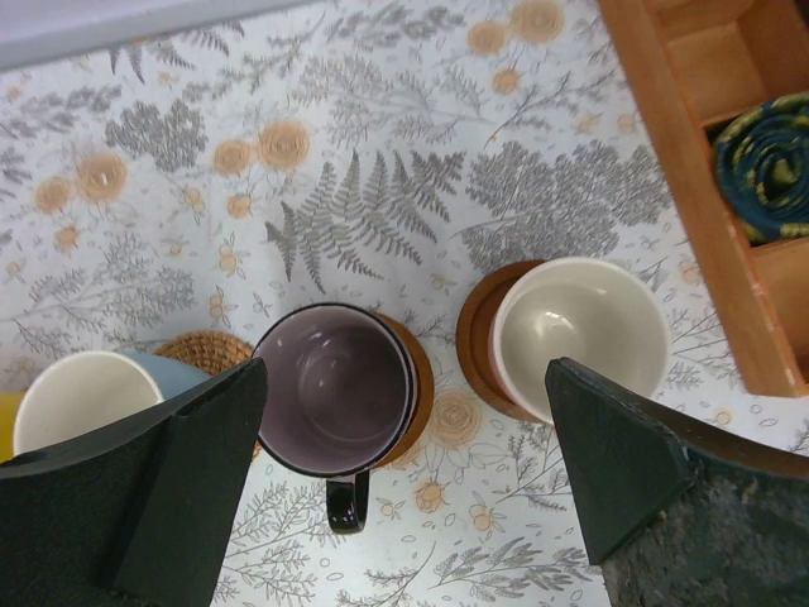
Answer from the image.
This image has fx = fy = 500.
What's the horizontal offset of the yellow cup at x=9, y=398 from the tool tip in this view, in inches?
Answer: From here, 10.0 inches left.
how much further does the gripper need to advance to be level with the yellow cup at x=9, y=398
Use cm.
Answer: 7.4 centimeters or so.
